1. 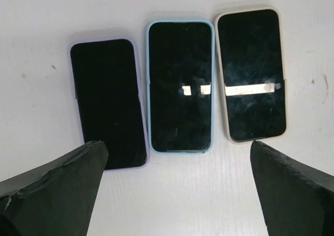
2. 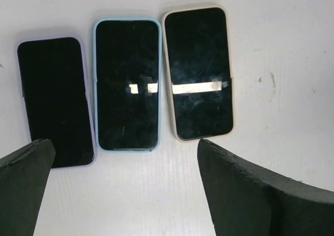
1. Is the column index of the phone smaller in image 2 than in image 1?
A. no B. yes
B
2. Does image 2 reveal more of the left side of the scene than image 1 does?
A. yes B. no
B
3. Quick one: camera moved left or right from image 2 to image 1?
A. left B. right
A
